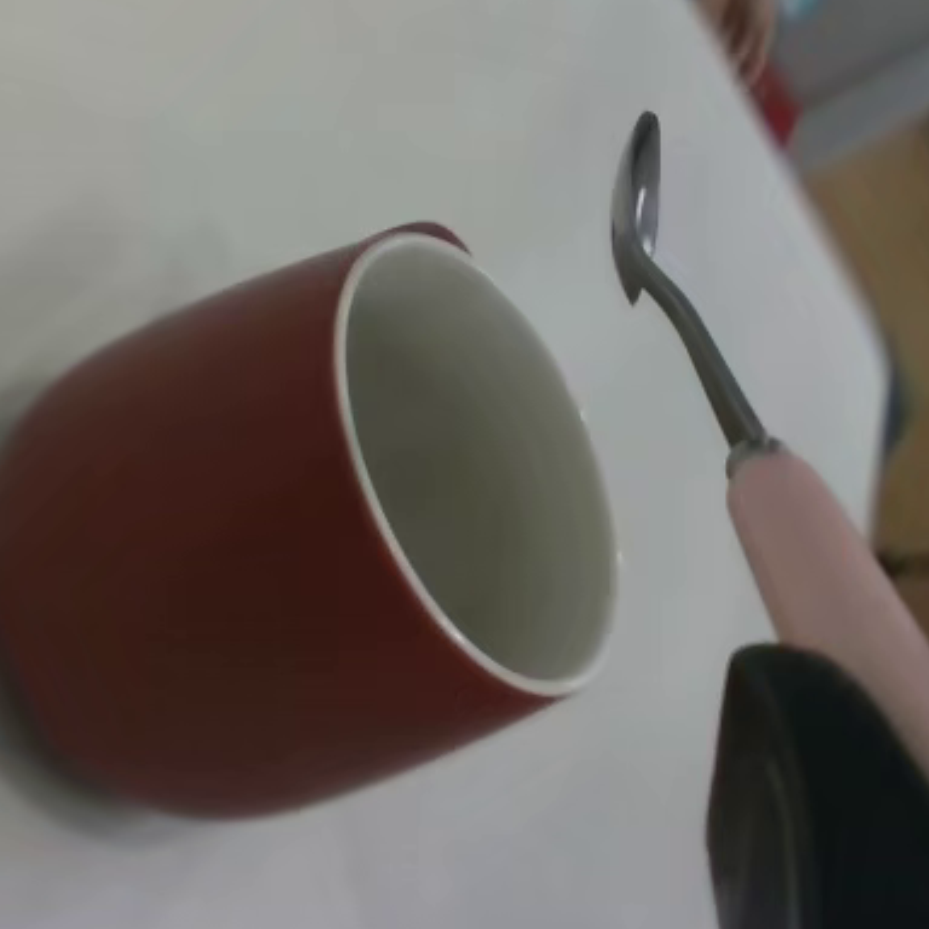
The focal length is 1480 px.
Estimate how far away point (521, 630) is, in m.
0.261
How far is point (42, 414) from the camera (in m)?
0.259
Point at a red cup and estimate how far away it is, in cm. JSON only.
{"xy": [301, 523], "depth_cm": 21.7}
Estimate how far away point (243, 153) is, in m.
0.379
